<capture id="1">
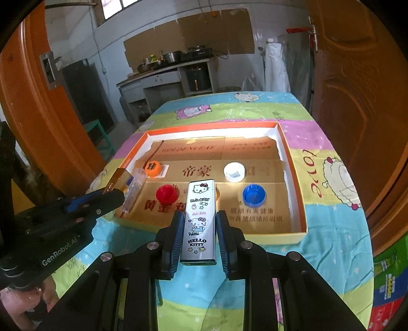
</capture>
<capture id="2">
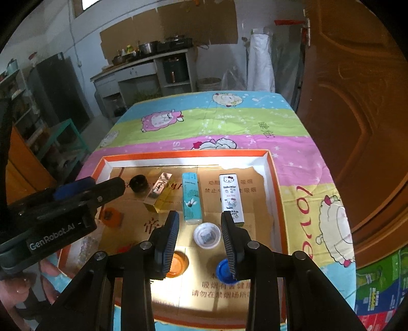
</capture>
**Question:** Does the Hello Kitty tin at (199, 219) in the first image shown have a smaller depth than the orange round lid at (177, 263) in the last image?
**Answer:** yes

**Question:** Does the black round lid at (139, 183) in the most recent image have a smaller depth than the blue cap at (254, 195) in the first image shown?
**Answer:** no

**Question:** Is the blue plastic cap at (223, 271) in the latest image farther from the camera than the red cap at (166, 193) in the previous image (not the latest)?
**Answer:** no

